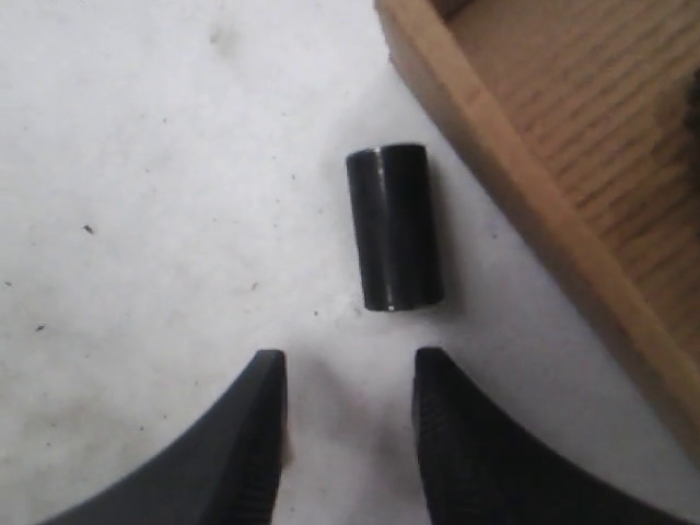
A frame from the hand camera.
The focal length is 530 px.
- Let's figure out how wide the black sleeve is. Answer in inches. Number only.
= 0.7
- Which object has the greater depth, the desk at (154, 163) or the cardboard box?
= desk
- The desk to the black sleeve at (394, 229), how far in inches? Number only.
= 2.4
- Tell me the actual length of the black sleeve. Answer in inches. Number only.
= 1.3
